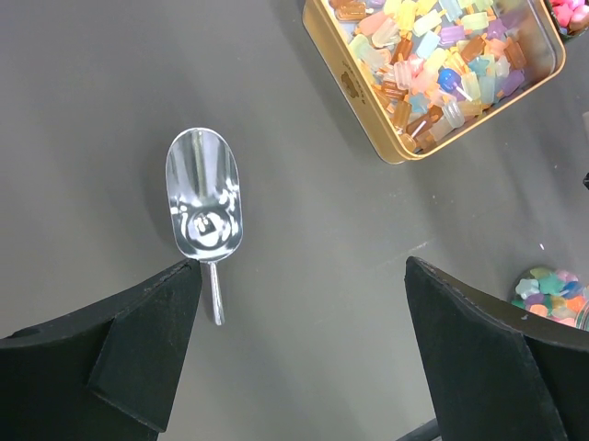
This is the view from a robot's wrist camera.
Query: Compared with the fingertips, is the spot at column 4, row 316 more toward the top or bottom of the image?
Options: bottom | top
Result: bottom
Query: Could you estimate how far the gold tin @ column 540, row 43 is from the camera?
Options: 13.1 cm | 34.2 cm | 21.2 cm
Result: 34.2 cm
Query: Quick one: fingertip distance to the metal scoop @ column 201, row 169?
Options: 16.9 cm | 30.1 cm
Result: 16.9 cm
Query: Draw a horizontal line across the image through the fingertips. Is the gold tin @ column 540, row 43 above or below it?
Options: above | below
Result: above
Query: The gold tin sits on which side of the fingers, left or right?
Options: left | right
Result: right
